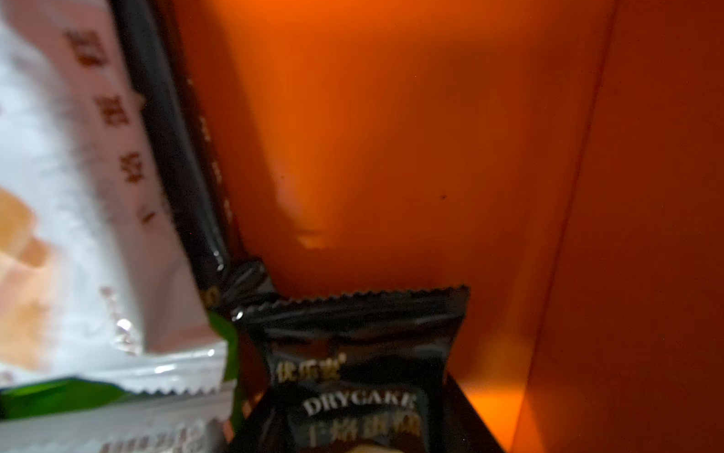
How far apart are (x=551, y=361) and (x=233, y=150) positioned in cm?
9.6

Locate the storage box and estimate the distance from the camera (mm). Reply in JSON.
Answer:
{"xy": [441, 82], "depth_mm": 63}

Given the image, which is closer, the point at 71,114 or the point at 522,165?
the point at 71,114

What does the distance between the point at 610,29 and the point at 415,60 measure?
4.0cm

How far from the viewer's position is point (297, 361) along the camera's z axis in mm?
71

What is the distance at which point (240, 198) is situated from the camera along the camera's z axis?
70mm

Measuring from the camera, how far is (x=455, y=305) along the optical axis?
0.072 metres

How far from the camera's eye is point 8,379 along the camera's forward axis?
5.6 centimetres

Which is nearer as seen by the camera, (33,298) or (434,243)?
(33,298)

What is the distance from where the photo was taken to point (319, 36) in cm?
5.8

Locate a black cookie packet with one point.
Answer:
(361, 365)

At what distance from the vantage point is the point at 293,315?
6.9cm

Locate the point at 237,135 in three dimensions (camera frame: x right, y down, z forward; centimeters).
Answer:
(-2.7, -1.8, 6.5)

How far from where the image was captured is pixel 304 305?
0.069 meters

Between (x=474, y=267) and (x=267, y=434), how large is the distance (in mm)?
61

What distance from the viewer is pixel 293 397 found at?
7.3 centimetres

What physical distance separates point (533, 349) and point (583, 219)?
39mm

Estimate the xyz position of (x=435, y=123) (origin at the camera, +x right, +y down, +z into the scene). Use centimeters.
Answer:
(1.6, -2.1, 6.6)
